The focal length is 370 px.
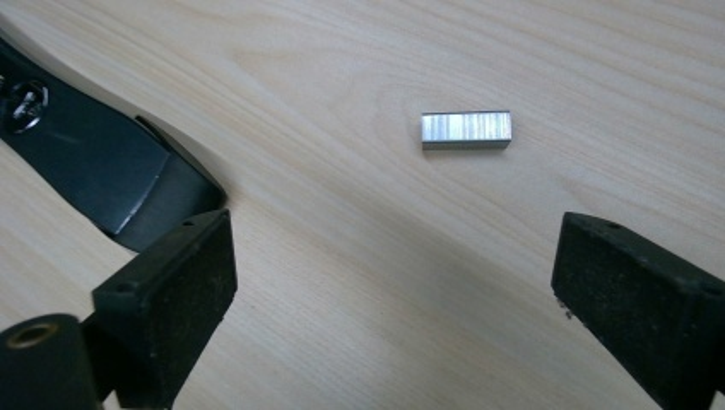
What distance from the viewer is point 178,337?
6.8cm

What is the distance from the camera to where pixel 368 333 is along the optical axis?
149 mm

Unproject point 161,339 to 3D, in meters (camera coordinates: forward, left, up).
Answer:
(0.063, 0.034, -0.023)

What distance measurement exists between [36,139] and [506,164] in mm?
212

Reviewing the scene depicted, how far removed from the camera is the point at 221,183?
17.0 centimetres

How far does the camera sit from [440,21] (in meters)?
0.16

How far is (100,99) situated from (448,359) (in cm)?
20.7

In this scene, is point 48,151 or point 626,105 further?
point 48,151

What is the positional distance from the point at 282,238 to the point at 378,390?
0.239 ft

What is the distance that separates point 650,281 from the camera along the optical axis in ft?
0.22

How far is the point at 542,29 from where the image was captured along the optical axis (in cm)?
15.4

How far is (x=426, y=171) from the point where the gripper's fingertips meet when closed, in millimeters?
51

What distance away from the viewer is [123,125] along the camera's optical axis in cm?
16.5

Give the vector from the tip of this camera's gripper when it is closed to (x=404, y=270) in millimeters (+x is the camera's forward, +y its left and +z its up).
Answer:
(38, -9, -18)

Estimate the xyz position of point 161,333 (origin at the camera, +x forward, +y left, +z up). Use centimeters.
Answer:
(6.3, 3.4, -2.2)

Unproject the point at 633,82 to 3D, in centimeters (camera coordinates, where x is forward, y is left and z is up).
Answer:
(14.5, -10.7, 4.9)

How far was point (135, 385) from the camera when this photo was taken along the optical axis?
0.204 feet

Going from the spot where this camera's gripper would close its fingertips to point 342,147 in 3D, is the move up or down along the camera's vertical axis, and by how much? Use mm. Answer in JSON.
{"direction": "up", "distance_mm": 34}

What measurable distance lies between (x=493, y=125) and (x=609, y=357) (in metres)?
0.10

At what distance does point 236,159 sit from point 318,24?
74 millimetres

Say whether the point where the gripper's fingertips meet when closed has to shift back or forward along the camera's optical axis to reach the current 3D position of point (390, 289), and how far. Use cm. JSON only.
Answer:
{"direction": "forward", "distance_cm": 3.8}

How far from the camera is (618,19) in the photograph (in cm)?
14.9

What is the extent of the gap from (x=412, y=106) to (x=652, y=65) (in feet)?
0.31

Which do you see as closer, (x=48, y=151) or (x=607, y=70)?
(x=607, y=70)
